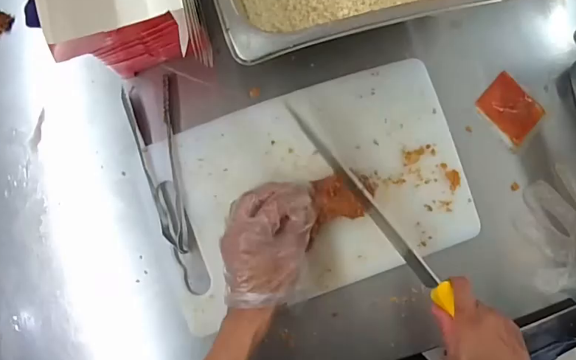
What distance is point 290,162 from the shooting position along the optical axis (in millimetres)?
519

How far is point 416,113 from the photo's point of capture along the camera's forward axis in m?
0.52

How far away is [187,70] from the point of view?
0.53m

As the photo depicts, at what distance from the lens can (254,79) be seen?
0.54 meters

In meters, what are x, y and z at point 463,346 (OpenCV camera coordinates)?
(0.157, 0.148, 0.367)

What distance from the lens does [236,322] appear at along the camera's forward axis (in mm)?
435

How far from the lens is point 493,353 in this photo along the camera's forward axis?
346 mm

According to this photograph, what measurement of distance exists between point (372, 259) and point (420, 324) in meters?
0.10

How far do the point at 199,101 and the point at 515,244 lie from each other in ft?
1.40

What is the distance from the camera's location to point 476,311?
1.240 ft

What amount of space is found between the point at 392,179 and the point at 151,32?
31.2 cm

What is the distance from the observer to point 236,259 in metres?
0.44

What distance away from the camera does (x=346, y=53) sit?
1.766ft

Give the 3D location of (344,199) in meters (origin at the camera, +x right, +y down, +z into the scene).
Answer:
(0.060, 0.021, 0.482)

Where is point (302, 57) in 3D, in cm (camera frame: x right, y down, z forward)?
(1.4, -14.9, 53.8)
